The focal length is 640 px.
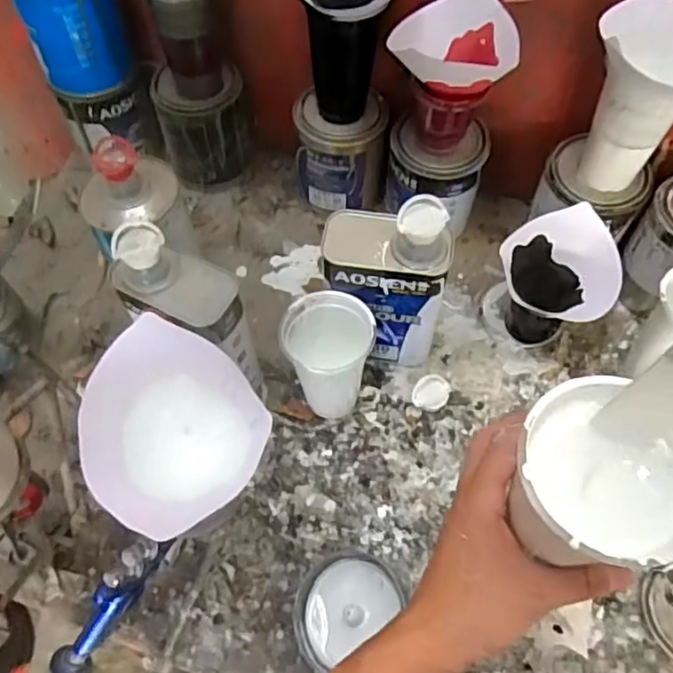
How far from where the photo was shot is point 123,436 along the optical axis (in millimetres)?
418

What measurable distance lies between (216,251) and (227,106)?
17.2 cm

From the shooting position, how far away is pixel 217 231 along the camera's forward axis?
0.798 meters

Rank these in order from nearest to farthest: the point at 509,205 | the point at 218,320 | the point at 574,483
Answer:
the point at 574,483, the point at 218,320, the point at 509,205

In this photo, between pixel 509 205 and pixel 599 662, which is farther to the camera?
pixel 509 205

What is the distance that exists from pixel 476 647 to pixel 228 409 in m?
0.208

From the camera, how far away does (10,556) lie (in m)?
0.603

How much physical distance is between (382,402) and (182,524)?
1.132ft

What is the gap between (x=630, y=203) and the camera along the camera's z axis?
0.655 metres

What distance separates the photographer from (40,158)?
1048mm

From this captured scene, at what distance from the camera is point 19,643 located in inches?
46.87

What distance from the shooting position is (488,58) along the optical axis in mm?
613

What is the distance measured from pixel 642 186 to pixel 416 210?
0.925ft

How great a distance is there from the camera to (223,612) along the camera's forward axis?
0.586 metres

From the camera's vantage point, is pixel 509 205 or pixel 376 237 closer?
pixel 376 237

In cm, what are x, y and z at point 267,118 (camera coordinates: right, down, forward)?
(-9.0, -28.3, 82.5)

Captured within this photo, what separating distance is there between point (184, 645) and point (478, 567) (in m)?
0.355

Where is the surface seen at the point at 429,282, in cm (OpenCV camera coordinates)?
(8.2, -4.8, 56.4)

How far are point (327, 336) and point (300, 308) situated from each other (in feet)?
0.248

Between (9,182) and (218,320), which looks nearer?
(218,320)

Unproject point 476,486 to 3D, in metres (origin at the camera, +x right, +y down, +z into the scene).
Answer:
(0.078, 0.084, 0.358)

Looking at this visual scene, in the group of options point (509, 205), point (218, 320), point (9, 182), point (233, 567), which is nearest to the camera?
point (218, 320)

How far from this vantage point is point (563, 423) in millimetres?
313
